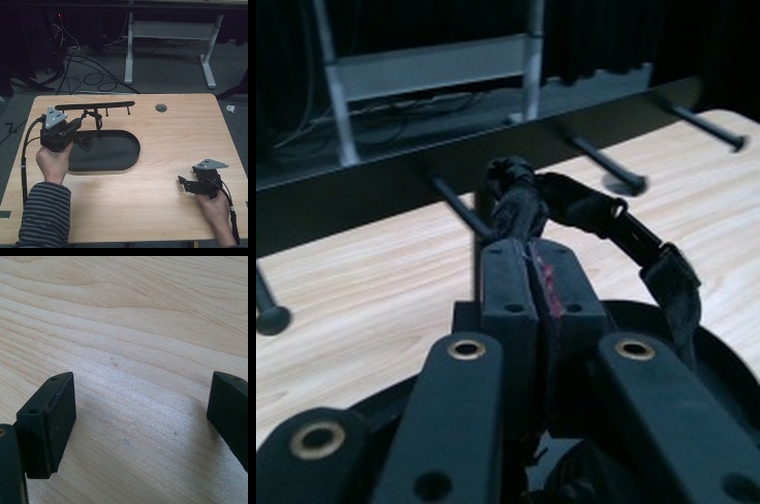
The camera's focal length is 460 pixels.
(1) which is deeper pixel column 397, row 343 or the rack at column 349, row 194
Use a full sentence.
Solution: Of the pair pixel column 397, row 343 and the rack at column 349, row 194, the one farther out is pixel column 397, row 343.
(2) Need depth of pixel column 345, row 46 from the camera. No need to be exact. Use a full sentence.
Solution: The estimated depth of pixel column 345, row 46 from the camera is 1.58m.
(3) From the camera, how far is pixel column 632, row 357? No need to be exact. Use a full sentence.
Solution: Pixel column 632, row 357 has a depth from the camera of 0.07m.
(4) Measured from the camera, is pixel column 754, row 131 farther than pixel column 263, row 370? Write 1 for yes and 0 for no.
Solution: 1
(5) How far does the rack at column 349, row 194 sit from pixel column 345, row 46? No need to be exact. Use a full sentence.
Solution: The real-world distance between pixel column 345, row 46 and the rack at column 349, row 194 is approximately 1.69m.
